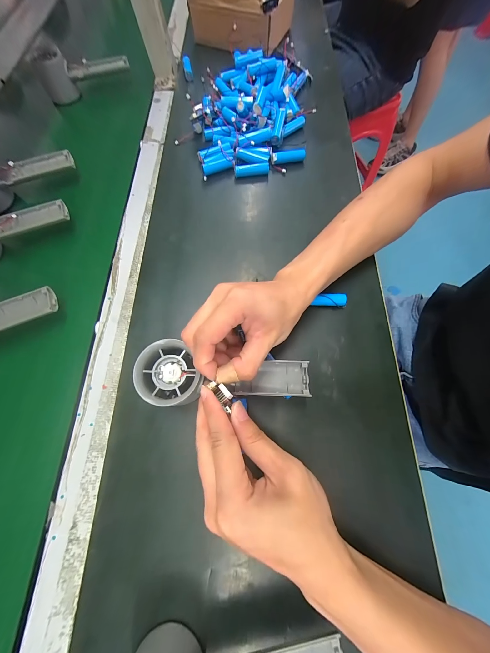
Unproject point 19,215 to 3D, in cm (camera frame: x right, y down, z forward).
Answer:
(-29.7, -14.6, 30.2)

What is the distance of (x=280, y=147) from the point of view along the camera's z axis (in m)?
0.35

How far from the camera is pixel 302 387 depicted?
22.5 centimetres

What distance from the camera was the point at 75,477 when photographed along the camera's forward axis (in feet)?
0.72

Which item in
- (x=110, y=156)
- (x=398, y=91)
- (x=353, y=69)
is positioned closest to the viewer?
(x=110, y=156)

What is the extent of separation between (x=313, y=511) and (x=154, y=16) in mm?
663

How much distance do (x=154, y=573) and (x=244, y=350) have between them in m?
0.21

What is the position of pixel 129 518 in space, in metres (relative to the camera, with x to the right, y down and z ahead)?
(-0.106, 0.176, 0.210)

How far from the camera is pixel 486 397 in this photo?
11.49 inches

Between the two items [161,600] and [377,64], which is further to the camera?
[377,64]

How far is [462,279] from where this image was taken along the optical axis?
0.44 meters

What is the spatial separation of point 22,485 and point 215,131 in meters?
1.78

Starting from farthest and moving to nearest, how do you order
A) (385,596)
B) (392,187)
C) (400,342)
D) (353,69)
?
(353,69)
(400,342)
(392,187)
(385,596)

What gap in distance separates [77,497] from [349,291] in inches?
14.06

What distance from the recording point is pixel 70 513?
0.693 feet

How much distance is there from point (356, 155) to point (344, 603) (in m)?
1.61

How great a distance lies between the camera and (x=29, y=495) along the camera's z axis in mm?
1201

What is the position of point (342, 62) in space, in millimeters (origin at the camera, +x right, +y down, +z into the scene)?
(295, -799, 694)

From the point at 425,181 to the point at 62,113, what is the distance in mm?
627

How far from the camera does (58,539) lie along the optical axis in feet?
0.67

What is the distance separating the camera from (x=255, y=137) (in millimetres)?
334

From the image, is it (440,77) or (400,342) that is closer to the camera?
(400,342)

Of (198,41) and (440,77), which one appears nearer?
(198,41)
